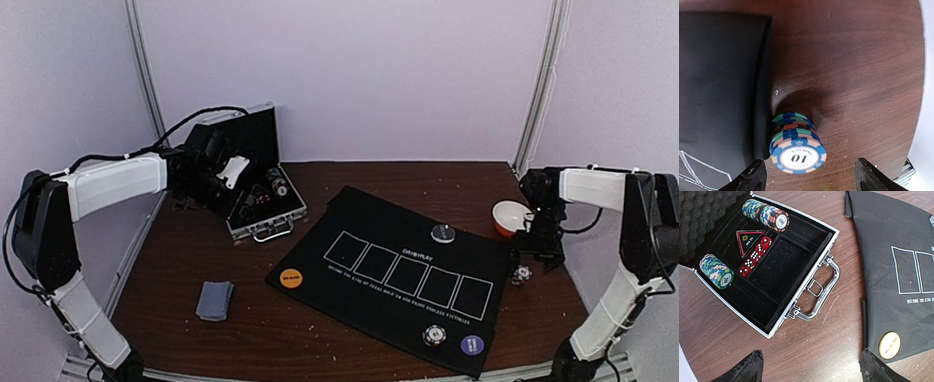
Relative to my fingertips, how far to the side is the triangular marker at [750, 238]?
left by 11.9 cm
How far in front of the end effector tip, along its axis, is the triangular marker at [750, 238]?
about 18.2 cm
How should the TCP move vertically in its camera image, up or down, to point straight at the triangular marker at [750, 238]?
up
